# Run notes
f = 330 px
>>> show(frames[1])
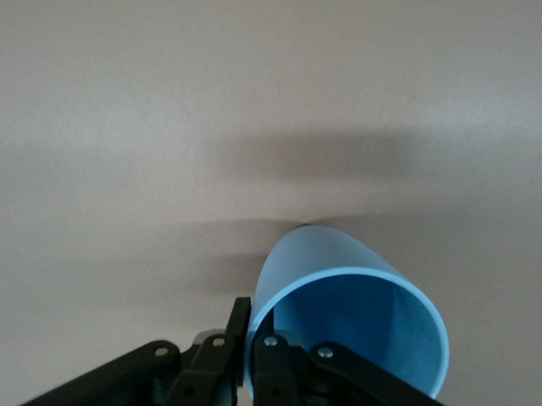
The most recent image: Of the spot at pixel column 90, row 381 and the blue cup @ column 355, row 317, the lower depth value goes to the spot at pixel column 90, row 381.
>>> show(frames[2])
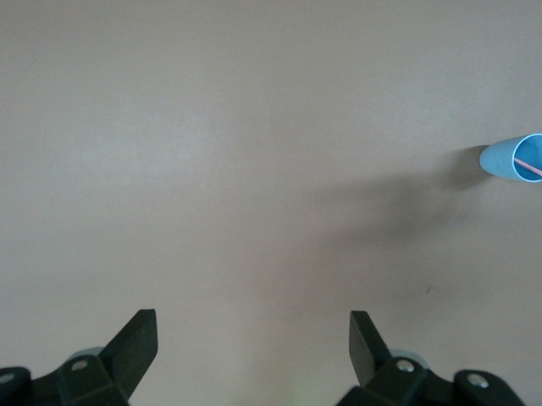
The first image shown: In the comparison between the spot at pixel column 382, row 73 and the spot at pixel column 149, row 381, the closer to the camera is the spot at pixel column 149, row 381.
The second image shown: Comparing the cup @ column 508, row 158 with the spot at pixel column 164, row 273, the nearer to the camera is the cup @ column 508, row 158.
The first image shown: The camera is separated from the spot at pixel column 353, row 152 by 22 centimetres.
